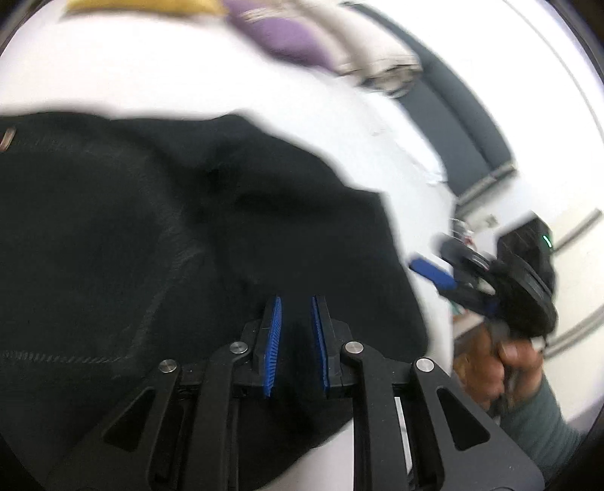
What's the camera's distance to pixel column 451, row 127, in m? 1.266m
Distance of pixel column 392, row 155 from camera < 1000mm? Yes
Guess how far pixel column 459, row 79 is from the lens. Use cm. 111.8cm
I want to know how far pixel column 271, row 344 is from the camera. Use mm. 82mm
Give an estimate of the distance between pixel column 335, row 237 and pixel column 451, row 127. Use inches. 69.5in
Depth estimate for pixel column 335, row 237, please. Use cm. 18.1cm
